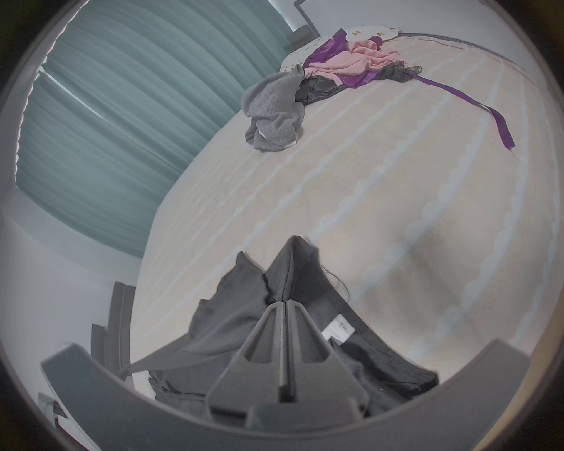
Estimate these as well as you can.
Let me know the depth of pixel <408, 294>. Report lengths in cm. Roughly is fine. 10 centimetres
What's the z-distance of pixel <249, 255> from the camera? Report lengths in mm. 220 millimetres
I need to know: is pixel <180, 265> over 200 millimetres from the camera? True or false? true
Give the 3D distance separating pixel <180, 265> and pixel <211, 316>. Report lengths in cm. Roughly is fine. 23 centimetres
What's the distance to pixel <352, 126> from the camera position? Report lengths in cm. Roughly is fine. 21 centimetres
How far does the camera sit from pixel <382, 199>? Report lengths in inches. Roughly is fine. 6 inches
